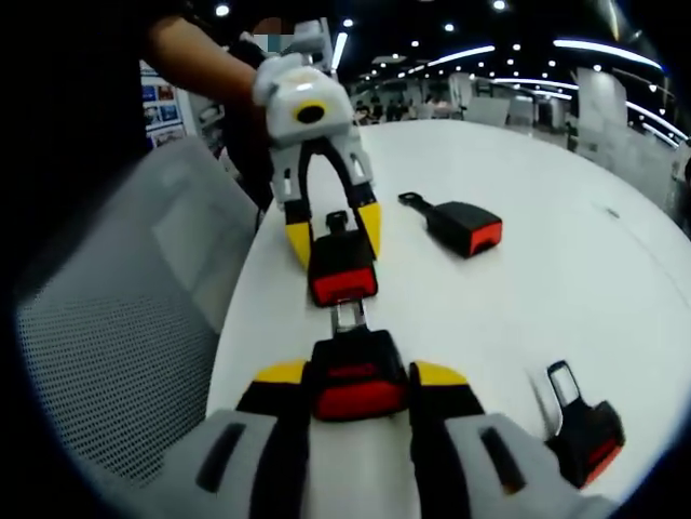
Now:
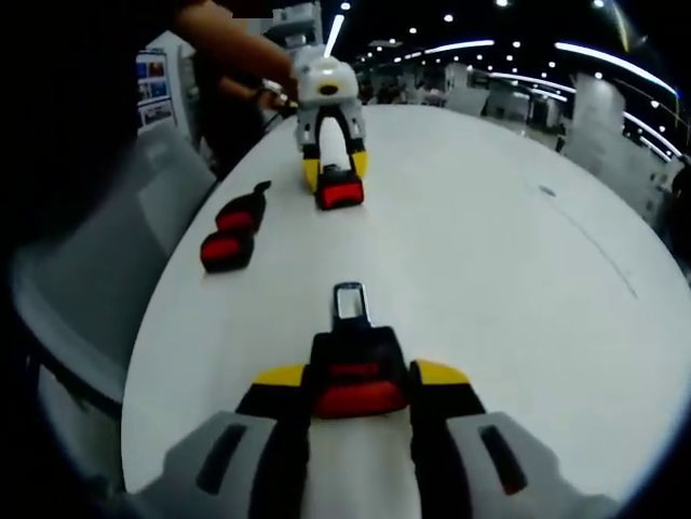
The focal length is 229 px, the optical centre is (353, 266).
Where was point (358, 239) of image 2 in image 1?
[513, 297]
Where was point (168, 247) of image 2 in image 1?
[209, 306]
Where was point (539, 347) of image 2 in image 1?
out of view
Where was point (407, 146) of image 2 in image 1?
[472, 166]
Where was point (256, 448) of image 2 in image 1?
on the gripper
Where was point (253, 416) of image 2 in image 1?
on the gripper
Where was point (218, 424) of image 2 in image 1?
on the gripper
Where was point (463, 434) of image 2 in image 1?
on the gripper
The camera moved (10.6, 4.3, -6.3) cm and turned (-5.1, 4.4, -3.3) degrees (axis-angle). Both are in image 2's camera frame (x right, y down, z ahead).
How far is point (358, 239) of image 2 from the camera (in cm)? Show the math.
In image 1: (513, 297)
Lens distortion: too large to triangulate
Depth: about 21.8 cm
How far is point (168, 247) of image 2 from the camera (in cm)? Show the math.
In image 1: (209, 306)
Lens distortion: too large to triangulate
Depth: about 25.7 cm
